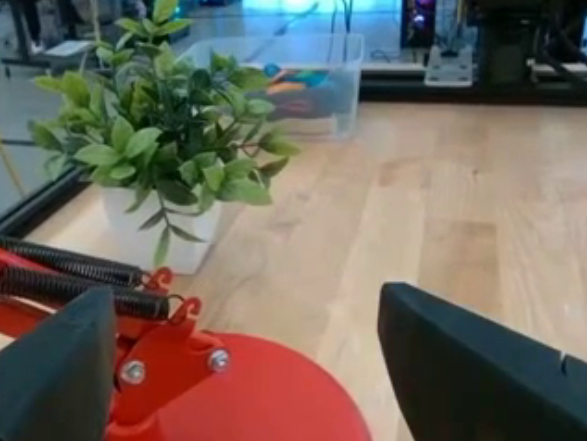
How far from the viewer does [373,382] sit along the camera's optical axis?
1.041 ft

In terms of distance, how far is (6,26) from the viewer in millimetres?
4853

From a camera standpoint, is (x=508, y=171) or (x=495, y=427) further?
(x=508, y=171)

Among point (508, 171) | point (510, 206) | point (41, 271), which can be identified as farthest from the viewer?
point (508, 171)

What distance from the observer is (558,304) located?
1.235 ft

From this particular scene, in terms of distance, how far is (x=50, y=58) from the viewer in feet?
13.548

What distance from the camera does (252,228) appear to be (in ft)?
1.519

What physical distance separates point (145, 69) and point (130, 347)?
0.717 ft

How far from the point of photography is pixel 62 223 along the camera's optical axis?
472 millimetres

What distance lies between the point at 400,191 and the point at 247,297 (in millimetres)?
189

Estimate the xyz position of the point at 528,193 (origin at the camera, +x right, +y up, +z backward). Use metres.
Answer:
(0.179, 0.022, -0.504)

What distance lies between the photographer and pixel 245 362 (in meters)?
0.290

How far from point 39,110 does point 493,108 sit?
3.363 meters

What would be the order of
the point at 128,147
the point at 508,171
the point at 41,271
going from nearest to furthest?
the point at 41,271 < the point at 128,147 < the point at 508,171

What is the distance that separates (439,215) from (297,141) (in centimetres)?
19.4

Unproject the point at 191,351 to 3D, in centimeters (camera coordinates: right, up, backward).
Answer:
(-4.0, -5.0, -22.8)

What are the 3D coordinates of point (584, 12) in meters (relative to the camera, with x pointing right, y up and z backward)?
(0.481, 0.353, -1.093)

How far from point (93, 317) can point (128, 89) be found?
12.00 inches

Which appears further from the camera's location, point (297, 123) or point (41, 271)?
point (297, 123)

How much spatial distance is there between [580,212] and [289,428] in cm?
31.6

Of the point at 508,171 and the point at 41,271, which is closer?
the point at 41,271

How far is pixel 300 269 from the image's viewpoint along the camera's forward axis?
0.412 metres

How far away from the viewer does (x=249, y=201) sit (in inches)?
13.47
